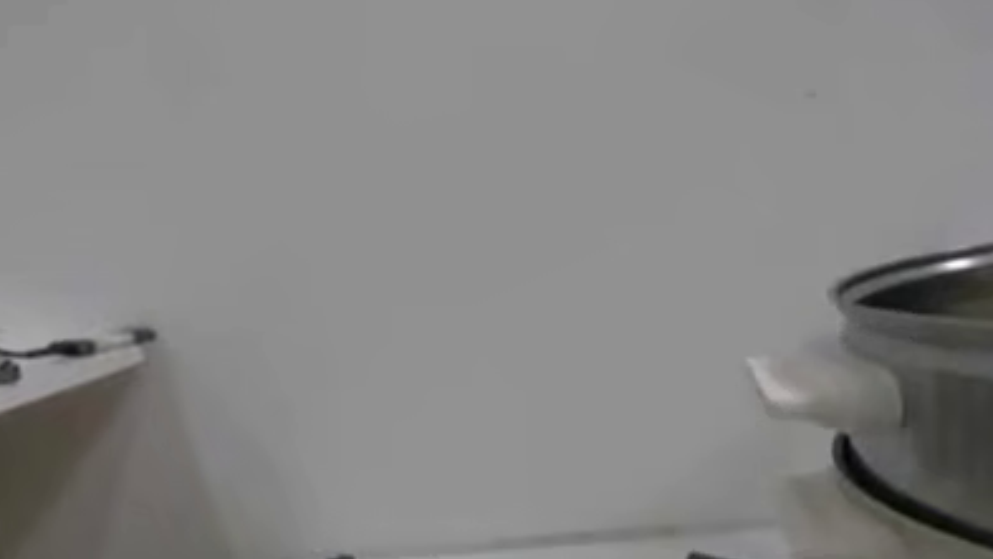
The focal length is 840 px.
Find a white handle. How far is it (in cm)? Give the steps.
Position in the image: (822, 388)
Opposite edges: (758, 394), (897, 386)
Size in the image = sqrt((897 - 758)^2 + (394 - 386)^2) = 139 px
True size ≈ 4.8 cm
Distance = focal length * true size / size in the image = 840 * 4.8 / 139 = 29.0 cm
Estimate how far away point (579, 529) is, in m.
0.70
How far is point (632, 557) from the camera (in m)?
0.65
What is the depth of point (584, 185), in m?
0.64
